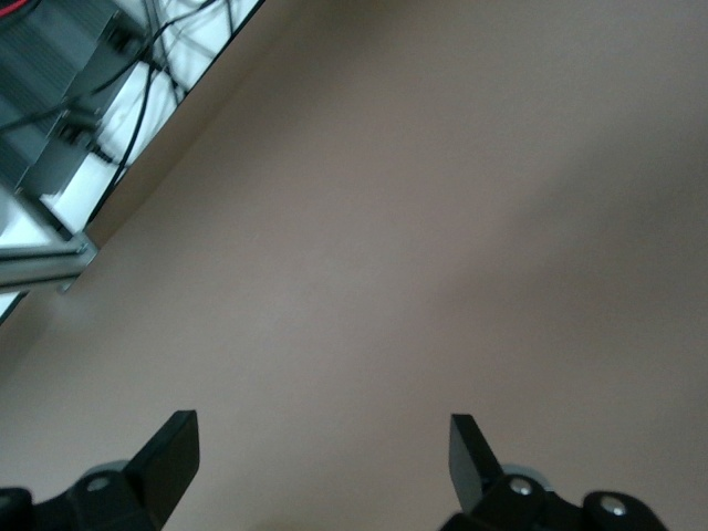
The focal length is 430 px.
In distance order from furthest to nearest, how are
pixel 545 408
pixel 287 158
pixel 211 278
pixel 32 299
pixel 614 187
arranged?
1. pixel 32 299
2. pixel 211 278
3. pixel 287 158
4. pixel 545 408
5. pixel 614 187

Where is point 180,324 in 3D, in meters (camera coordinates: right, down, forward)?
(-0.224, 0.073, 0.543)

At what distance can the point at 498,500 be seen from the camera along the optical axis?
0.100 m

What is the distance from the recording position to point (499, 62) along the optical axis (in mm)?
424

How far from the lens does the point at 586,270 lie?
0.416 meters

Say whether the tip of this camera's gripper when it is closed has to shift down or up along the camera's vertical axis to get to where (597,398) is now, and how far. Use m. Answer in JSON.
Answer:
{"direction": "down", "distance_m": 0.072}

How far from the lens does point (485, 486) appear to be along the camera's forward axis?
113 mm

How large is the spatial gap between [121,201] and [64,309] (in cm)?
17.9

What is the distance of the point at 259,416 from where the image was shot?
52.8cm

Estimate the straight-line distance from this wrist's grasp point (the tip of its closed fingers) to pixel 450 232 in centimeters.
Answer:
31.9

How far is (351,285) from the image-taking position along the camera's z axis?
48.3cm

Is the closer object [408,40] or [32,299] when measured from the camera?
[408,40]

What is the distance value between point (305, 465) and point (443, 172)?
378 millimetres

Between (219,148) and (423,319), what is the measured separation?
31.0cm

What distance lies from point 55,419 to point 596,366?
27.79 inches

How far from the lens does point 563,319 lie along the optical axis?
425mm

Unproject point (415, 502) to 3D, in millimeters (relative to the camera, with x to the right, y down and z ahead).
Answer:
(67, 269, 486)

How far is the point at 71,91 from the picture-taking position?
463 millimetres

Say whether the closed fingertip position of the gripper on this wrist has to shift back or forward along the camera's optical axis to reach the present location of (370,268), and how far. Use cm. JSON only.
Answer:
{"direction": "forward", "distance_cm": 31.1}

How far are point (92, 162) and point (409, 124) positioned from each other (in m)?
0.394

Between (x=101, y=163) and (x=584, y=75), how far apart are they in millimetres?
552

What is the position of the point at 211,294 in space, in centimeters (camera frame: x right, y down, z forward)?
(-18.0, 3.4, 53.0)

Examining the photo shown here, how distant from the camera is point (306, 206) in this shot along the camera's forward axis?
48.9cm

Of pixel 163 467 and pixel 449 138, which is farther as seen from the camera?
pixel 449 138

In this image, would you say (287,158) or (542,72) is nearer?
(542,72)

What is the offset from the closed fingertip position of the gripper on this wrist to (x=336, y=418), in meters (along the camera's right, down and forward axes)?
(-0.013, 0.118, 0.338)

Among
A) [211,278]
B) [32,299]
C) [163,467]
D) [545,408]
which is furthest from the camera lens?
[32,299]
